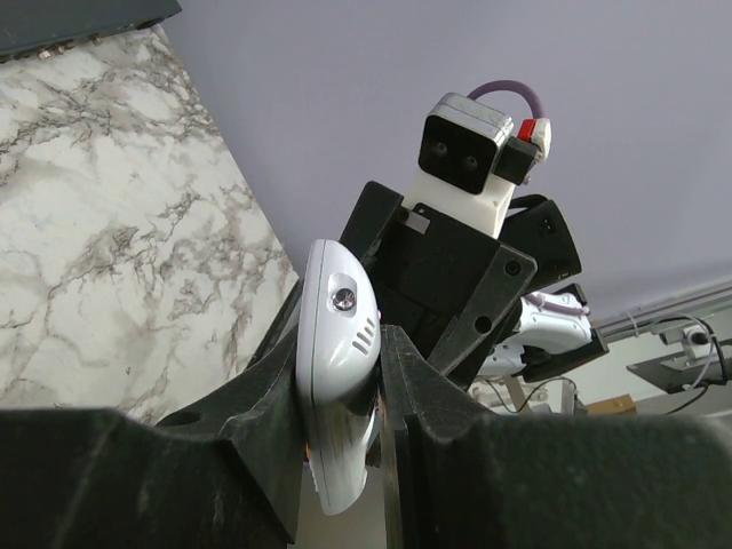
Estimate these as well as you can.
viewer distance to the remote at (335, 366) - 10.3 centimetres
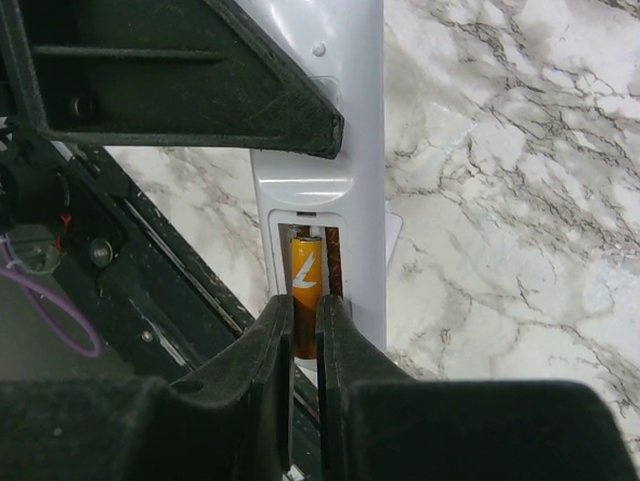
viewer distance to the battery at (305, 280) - 14.3 centimetres
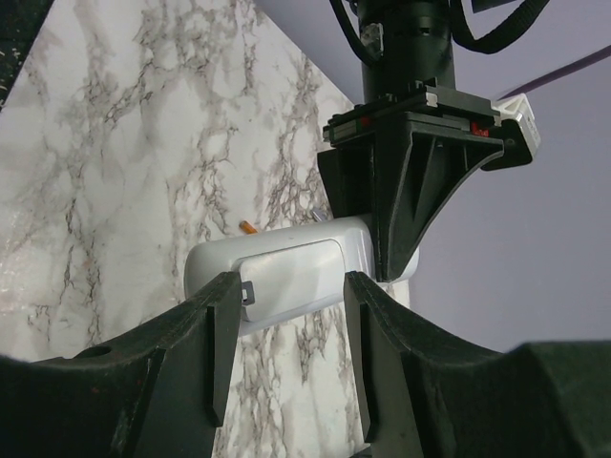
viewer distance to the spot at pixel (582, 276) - 60.7 centimetres
